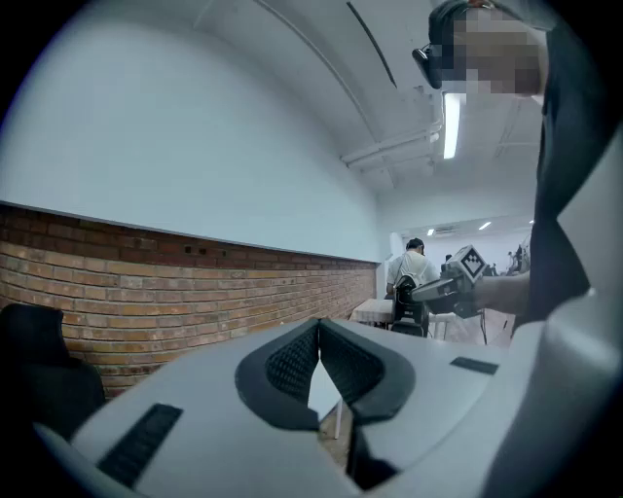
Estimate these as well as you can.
The spot at (306, 167) and the spot at (414, 189): which of them is farther from the lens?
The spot at (414, 189)

Report the depth value at the spot at (309, 272).
131 centimetres

Farther one, the spot at (339, 311) or the spot at (364, 180)?
The spot at (364, 180)

How far apart are the spot at (436, 216) and the spot at (364, 180) in real space, point to point?
171 centimetres

